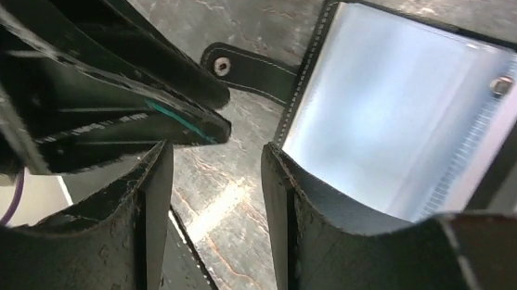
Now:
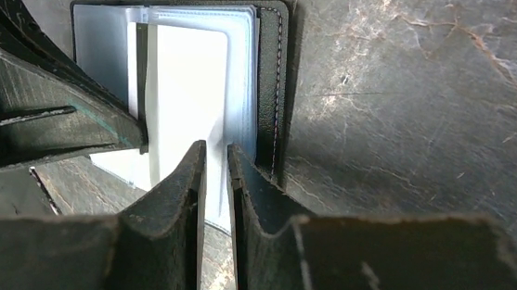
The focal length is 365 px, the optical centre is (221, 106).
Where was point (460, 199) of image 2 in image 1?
out of view
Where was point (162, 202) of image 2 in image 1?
on the gripper
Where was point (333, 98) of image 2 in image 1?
out of view
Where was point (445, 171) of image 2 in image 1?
out of view
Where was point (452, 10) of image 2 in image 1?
out of view
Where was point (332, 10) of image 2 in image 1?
out of view
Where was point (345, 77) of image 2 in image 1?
out of view
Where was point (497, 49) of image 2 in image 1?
out of view
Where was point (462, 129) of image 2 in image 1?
out of view
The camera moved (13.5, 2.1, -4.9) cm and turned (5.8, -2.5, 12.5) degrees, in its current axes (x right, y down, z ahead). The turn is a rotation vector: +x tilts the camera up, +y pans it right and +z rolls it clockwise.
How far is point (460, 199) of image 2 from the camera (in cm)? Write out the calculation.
Match in image 1: out of view, so can't triangulate
Depth by eye ≈ 10.5 cm
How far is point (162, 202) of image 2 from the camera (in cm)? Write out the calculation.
Match in image 1: it moves with the camera, so can't triangulate
Depth by eye ≈ 8.6 cm
